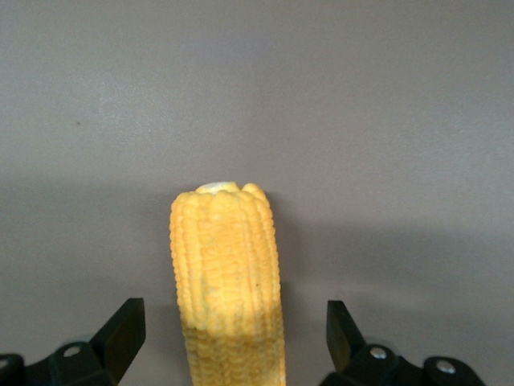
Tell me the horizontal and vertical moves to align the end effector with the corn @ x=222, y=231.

Approximately 0.2 in left and 1.8 in up.

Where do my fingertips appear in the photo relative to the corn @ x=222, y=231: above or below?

The fingertips appear below the corn @ x=222, y=231 in the photo.

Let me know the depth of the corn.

Approximately 5.3 in.

